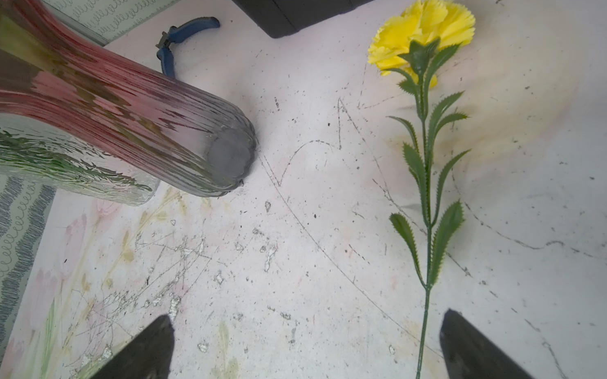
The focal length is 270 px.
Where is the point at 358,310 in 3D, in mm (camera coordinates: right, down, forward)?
(42, 85, 214)

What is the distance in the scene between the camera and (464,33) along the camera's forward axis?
18.5cm

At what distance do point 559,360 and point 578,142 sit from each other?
118mm

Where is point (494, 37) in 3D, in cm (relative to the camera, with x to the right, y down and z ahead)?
(14.6, -10.9, 20.4)

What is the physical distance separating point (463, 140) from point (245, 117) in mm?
211

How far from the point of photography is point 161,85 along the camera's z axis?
0.223m

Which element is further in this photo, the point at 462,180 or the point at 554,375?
the point at 462,180

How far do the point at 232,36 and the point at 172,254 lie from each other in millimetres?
289

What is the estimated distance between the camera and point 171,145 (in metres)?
0.233

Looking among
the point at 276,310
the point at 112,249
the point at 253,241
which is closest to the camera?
the point at 276,310

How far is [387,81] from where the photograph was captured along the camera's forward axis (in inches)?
9.54

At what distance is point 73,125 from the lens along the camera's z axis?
7.67 inches

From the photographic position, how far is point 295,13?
0.937 feet

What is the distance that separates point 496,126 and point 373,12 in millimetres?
159

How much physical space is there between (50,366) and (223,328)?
14.36 inches

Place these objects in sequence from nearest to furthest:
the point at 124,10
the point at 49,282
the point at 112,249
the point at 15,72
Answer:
the point at 15,72 → the point at 112,249 → the point at 49,282 → the point at 124,10

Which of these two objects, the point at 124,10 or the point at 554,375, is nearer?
the point at 554,375

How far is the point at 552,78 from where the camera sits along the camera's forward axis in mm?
180

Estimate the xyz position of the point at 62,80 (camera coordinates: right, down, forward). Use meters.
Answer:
(-0.155, -0.066, 0.173)

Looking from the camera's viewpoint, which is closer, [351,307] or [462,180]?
[462,180]

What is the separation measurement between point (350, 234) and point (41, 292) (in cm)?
60.1

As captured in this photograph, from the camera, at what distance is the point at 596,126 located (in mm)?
164

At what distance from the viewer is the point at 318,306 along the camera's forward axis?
23.1 centimetres
